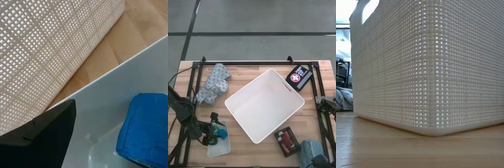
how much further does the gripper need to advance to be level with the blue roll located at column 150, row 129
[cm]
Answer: 1.0 centimeters
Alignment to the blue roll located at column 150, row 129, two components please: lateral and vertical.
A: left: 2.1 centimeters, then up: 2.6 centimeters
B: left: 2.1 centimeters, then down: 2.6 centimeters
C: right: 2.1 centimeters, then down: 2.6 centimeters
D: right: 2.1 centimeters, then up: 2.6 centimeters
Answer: C
